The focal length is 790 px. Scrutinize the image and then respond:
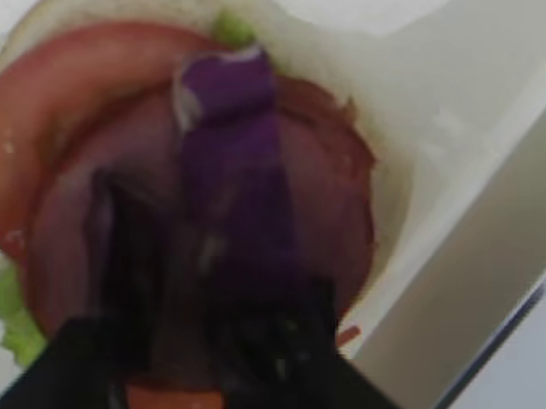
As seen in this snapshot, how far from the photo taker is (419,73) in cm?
17.0

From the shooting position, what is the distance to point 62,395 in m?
0.090

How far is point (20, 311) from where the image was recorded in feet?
0.522

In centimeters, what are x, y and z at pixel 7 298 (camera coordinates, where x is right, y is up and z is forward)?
(-5.5, -2.0, 15.9)

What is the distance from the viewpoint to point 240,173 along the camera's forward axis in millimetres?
120

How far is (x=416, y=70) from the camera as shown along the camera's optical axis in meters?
0.169

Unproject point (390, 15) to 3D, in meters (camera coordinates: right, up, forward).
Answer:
(0.024, 0.038, 0.164)

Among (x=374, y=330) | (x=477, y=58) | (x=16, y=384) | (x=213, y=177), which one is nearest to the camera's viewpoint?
(x=16, y=384)

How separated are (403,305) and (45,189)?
9.4 centimetres

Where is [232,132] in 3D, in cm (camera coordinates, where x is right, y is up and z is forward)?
(-0.6, 1.1, 12.0)

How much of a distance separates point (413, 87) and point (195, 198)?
69 mm

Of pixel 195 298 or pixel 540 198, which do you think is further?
pixel 540 198

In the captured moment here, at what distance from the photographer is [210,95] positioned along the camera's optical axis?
0.121 m

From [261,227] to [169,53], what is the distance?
36 millimetres

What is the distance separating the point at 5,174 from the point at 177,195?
0.118 ft

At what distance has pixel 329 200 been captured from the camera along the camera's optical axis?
141 mm

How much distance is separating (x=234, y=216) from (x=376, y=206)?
0.048 m

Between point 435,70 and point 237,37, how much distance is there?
50 mm

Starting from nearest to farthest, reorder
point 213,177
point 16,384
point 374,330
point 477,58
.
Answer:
point 16,384, point 213,177, point 477,58, point 374,330

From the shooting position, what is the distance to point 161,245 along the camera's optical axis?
12.2cm

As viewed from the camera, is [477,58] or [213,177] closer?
[213,177]

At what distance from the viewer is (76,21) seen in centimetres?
13.8

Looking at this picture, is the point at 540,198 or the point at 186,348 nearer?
the point at 186,348
